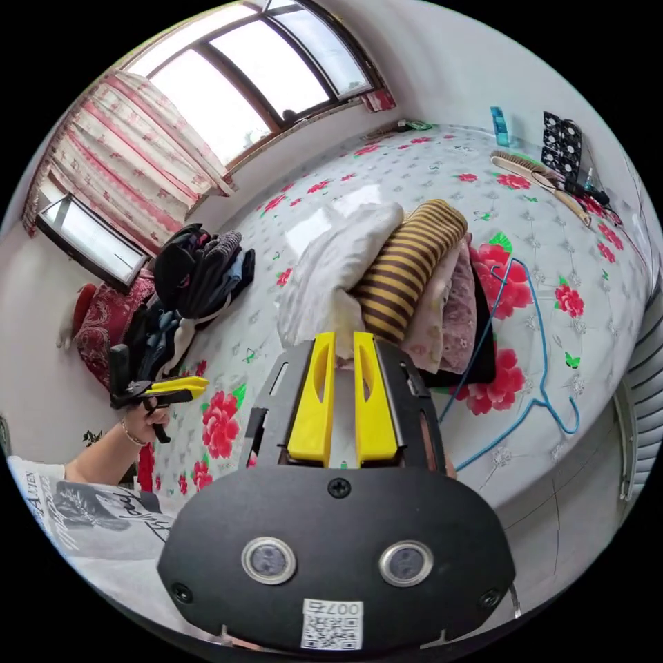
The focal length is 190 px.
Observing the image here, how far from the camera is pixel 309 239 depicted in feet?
2.408

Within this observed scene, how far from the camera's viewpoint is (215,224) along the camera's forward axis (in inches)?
57.84

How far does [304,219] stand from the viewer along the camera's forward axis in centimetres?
84.6

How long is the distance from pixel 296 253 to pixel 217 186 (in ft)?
4.526

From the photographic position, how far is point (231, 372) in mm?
606

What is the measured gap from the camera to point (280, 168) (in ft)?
4.374

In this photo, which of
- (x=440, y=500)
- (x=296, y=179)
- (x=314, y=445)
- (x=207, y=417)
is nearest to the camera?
(x=440, y=500)

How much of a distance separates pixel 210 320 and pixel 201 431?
536 mm

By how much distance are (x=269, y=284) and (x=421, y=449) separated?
2.504 ft

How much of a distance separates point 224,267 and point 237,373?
0.460 metres

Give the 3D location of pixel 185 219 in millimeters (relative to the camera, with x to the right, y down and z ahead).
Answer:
(-1364, -1109, 1272)

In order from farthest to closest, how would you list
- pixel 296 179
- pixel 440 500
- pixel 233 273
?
pixel 296 179 > pixel 233 273 > pixel 440 500

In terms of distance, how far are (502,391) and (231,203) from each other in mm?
2166

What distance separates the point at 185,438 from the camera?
1.931 ft

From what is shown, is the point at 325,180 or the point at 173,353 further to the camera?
the point at 325,180

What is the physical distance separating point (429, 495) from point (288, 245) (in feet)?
3.006

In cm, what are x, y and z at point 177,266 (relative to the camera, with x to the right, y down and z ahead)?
(-60.7, -28.3, 57.9)

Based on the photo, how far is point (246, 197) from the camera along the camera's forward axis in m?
1.426

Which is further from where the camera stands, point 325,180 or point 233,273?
point 325,180

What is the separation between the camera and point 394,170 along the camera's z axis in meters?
0.726

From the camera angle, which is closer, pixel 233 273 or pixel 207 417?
pixel 207 417

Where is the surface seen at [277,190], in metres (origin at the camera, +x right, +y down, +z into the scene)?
(-0.495, -1.336, 1.397)

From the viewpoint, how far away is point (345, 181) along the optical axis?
875mm
